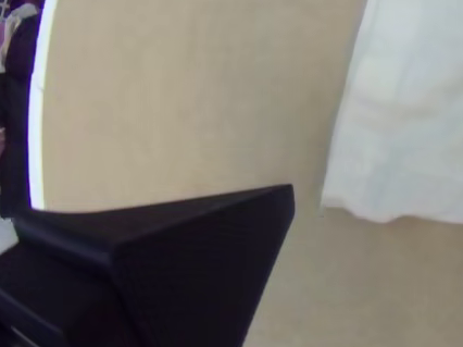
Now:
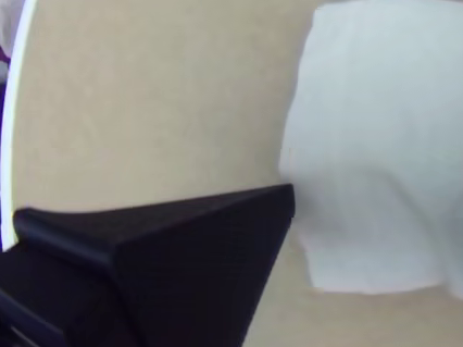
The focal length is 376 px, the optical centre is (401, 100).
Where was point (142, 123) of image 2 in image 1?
out of view
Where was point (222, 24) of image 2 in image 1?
out of view
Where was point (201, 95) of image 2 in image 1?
out of view
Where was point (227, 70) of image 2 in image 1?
out of view
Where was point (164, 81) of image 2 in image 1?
out of view
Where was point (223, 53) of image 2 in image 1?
out of view
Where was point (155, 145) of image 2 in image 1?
out of view
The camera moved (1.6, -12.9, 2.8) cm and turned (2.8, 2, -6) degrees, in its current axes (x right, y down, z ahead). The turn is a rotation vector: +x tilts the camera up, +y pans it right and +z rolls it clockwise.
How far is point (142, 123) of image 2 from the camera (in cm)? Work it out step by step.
In image 1: out of view, so can't triangulate
Depth ≈ 14.5 cm
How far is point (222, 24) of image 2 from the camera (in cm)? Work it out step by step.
In image 1: out of view, so can't triangulate
Depth ≈ 15.0 cm
